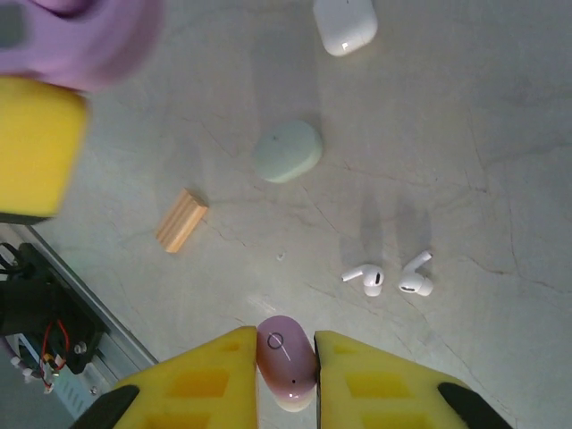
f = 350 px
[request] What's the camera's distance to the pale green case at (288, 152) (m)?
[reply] About 0.275 m.
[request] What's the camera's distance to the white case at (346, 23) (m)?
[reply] About 0.269 m.
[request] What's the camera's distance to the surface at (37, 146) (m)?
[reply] About 0.073 m.
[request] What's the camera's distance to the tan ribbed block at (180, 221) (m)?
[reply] About 0.336 m.
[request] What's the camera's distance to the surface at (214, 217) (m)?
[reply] About 0.336 m.
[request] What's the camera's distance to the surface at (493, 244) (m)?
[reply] About 0.228 m.
